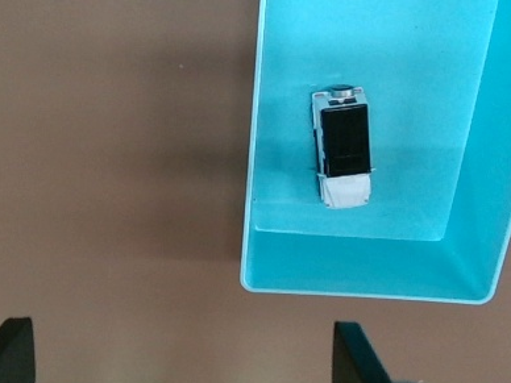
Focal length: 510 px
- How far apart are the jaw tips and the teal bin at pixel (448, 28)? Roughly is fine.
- Approx. 44 cm.
